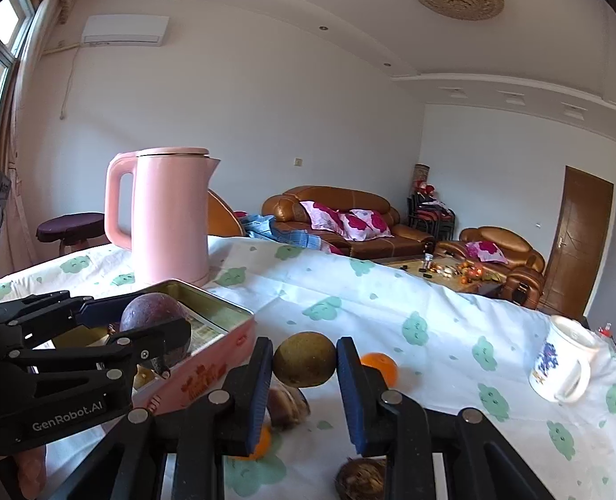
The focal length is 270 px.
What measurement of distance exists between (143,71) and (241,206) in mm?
1741

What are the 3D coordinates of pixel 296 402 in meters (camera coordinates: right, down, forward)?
(-0.009, 0.120, 0.190)

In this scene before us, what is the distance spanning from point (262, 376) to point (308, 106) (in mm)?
3281

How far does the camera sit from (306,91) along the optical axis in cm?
280.3

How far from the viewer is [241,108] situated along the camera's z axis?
241.6 cm

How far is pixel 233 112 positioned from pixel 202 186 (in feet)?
7.944

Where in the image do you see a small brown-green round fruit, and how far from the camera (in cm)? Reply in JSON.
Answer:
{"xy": [304, 360], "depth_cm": 10.7}

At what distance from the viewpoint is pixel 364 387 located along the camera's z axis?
0.078 m

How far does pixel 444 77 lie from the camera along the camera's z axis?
2.964 m

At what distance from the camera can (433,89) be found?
11.435ft

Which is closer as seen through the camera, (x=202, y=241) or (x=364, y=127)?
(x=202, y=241)

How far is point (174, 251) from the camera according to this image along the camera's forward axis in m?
0.387

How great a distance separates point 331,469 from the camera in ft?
0.513

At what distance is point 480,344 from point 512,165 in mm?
4249

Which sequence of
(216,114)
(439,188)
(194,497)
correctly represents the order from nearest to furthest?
(194,497), (216,114), (439,188)

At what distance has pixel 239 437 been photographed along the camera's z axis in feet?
0.191

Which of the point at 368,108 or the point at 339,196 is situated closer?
the point at 339,196

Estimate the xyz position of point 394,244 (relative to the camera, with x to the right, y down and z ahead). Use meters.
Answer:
(0.954, -0.069, 2.926)
